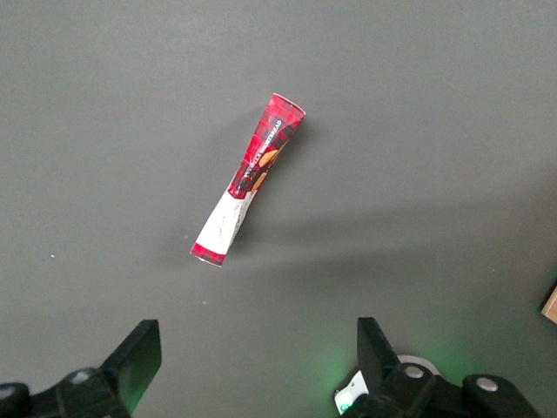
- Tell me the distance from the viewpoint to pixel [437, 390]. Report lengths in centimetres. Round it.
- approximately 10cm
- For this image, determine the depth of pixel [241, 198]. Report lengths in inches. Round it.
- approximately 15in
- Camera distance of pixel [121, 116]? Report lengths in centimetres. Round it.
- approximately 46cm
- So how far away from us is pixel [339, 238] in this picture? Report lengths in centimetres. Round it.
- approximately 52cm
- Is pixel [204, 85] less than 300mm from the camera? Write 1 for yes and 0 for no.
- 0
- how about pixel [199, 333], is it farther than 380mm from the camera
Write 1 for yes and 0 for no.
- 1
